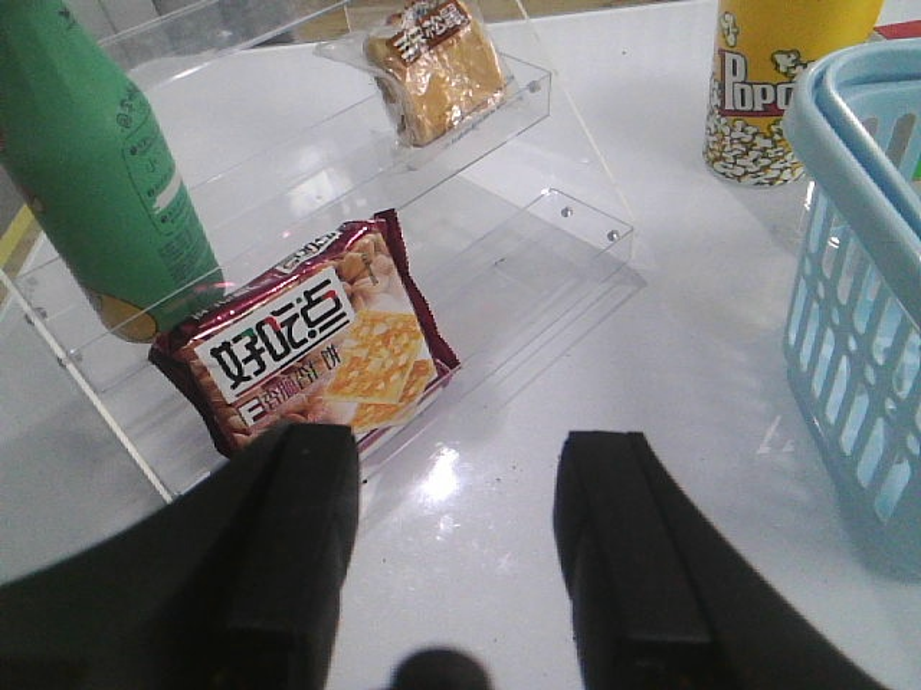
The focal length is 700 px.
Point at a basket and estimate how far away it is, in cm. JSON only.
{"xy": [862, 288], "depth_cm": 32.1}
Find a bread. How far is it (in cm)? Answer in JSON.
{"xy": [435, 63], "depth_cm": 43.5}
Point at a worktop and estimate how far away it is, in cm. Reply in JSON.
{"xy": [677, 329], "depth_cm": 47.7}
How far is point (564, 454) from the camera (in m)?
0.109
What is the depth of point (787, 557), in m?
0.364
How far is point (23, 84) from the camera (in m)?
0.279
